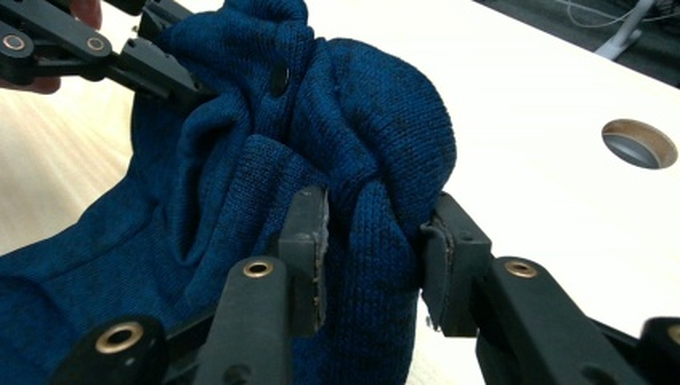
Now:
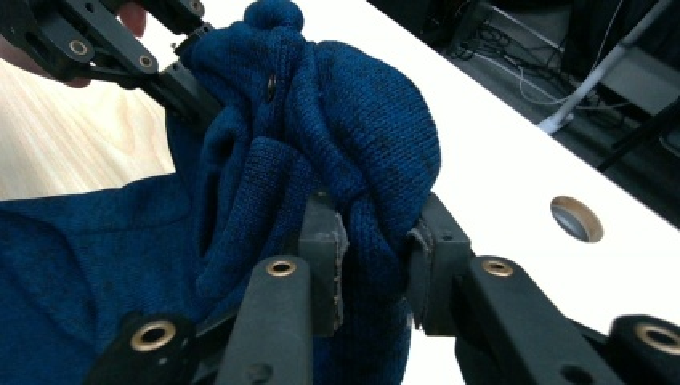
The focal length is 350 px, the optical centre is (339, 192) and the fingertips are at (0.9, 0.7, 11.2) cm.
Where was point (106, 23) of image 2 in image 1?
[38, 10]
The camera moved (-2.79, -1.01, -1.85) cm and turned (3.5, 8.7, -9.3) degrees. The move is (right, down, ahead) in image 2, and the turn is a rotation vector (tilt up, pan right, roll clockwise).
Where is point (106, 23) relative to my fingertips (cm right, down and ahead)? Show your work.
Same point in image 1: (38, 10)
Lens distortion: small
Without the rotation = (38, 10) rotated by (-3.5, -8.7, 9.3) degrees = (-16, -44)
Disparity in x = -16 - 106 = -122 px
Pixels from centre = -16 - 339 = -355 px
Depth = (focal length · move right - pixels from centre · move ahead) / disparity = (350 · (-2.79) - (-355) · (-1.85)) / (-122) = (-976.5 - 656.75) / (-122) = -1633.25 / (-122) = 13.4 cm
Right of the camera = (x - centre x) · depth / focal length = (106 - 339) · 13.4 / 350 = -8.9 cm
Down from the camera = (y - centre y) · depth / focal length = (23 - 192) · 13.4 / 350 = -6.5 cm
From the fingertips = (right, down, depth) - fingertips = (-8.9, -6.5, 13.4) - (0.9, 0.7, 11.2) = (-9.8, -7.2, 2.2) cm
Would closing now pinch that exact spot? no
